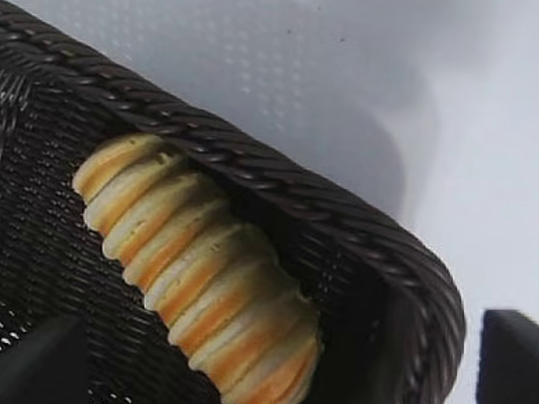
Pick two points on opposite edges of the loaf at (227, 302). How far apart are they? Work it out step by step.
Real size ≈ 13.9 cm
Opposite edges: (108, 143), (301, 401)
Apparent size = √((301 - 108)² + (401 - 143)²) = 322 px
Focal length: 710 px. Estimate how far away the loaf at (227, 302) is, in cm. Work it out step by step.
Depth = focal length · real size / apparent size = 710 · 13.9 / 322 = 30.6 cm
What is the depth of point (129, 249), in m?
0.302
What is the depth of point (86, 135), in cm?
36.1
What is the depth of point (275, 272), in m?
0.304
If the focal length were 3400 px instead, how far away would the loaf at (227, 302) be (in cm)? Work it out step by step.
Depth = focal length · real size / apparent size = 3400 · 13.9 / 322 = 146.8 cm
